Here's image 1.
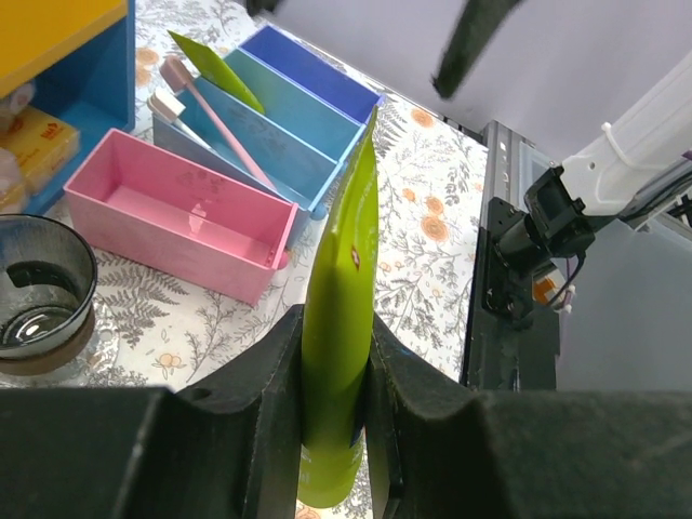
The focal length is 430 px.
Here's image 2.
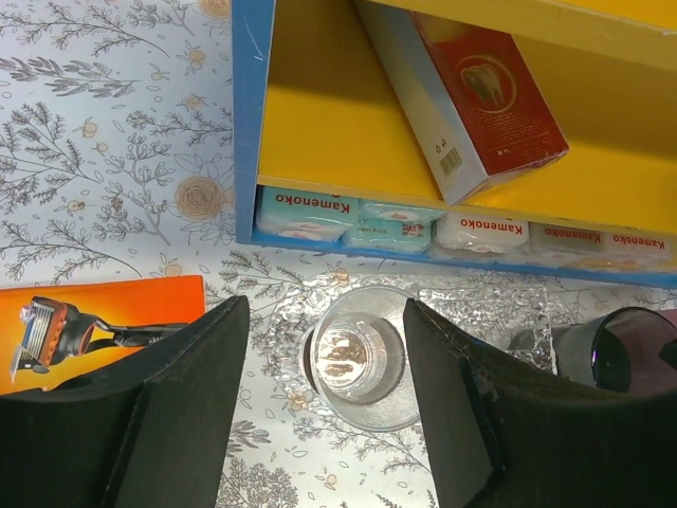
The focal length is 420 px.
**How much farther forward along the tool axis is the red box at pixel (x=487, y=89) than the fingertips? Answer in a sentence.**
Along the tool axis, the red box at pixel (x=487, y=89) sits beyond the tool tip by 11.8 cm.

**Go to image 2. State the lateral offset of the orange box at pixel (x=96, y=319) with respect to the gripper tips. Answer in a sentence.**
The side offset from the fingertips to the orange box at pixel (x=96, y=319) works out to 16.6 cm left.

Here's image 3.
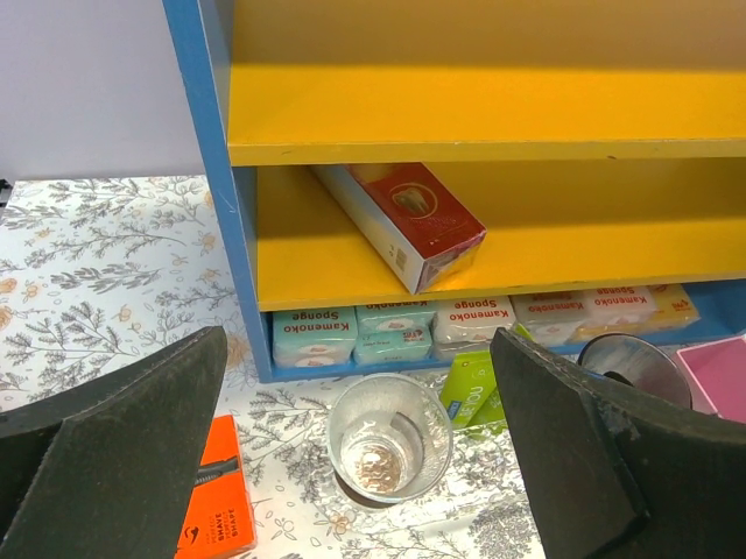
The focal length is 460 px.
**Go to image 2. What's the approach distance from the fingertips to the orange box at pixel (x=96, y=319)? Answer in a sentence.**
Along where the gripper points, the separation between its tips and the orange box at pixel (x=96, y=319) is 7.2 cm.

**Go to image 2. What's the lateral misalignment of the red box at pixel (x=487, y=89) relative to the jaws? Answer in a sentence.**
Seen from the wrist camera, the red box at pixel (x=487, y=89) is offset from the fingertips by 8.0 cm right.

